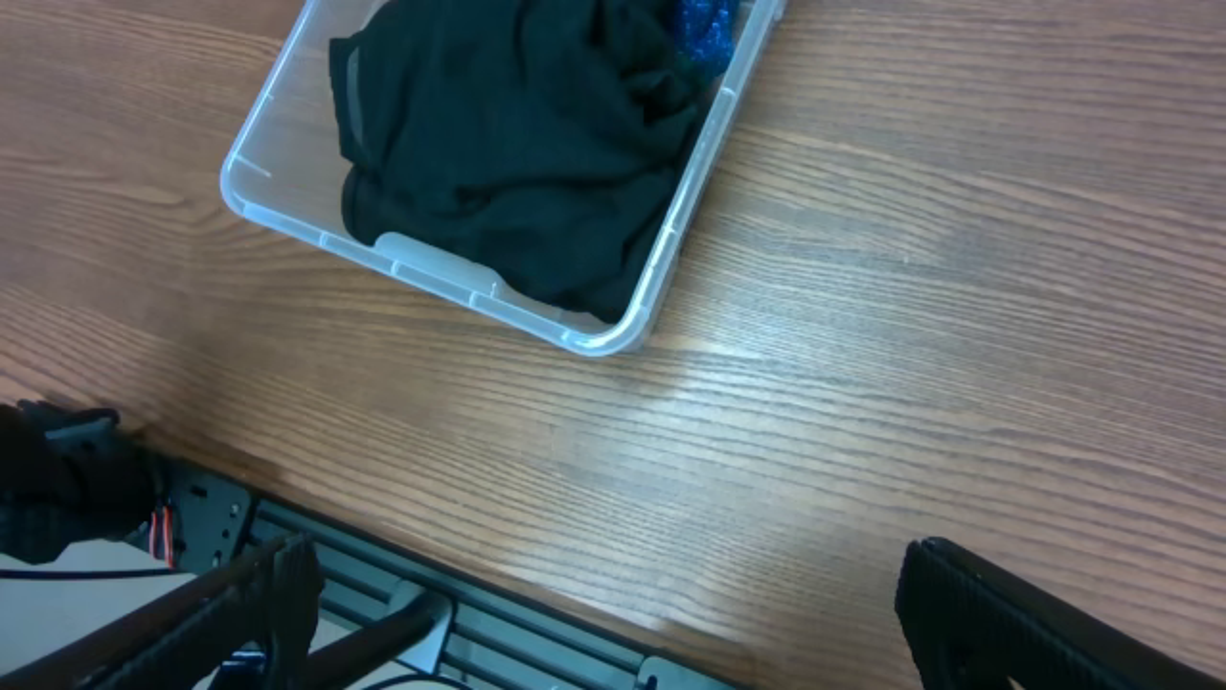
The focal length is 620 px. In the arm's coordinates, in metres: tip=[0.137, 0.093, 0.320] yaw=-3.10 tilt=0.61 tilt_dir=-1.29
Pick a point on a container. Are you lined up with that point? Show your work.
Container: pixel (282, 171)
Spot straight below the gripper: (691, 473)
Gap right in the image ≈ -0.254 m
Gap up in the image ≈ 0.190 m
Image right, in the arm's axes = (cos(yaw), sin(yaw)) = (cos(-3.10), sin(-3.10)) = (-0.999, -0.042)
Image up, in the arm's axes = (-sin(yaw), cos(yaw)) = (0.042, -0.999)
Move = gap right × image right + gap up × image up = -0.254 × (-0.999, -0.042) + 0.190 × (0.042, -0.999) = (0.262, -0.179) m
Goal = tip + move = (0.137, 0.093) + (0.262, -0.179) = (0.399, -0.086) m
Distance to move = √(0.262² + (-0.179)²) = 0.317 m
Lined up (within 0.02 m)? 0.317 ≥ 0.02, so no
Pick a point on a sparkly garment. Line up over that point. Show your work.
Sparkly garment: pixel (713, 56)
Spot straight below the gripper: (691, 473)
Gap right in the image ≈ 0.021 m
Gap up in the image ≈ 0.263 m
Image right, in the arm's axes = (cos(yaw), sin(yaw)) = (cos(-3.10), sin(-3.10)) = (-0.999, -0.042)
Image up, in the arm's axes = (-sin(yaw), cos(yaw)) = (0.042, -0.999)
Move = gap right × image right + gap up × image up = 0.021 × (-0.999, -0.042) + 0.263 × (0.042, -0.999) = (-0.010, -0.264) m
Goal = tip + move = (0.137, 0.093) + (-0.010, -0.264) = (0.127, -0.171) m
Distance to move = √((-0.010)² + (-0.264)²) = 0.264 m
Lined up already (within 0.02 m)? 0.264 ≥ 0.02, so no
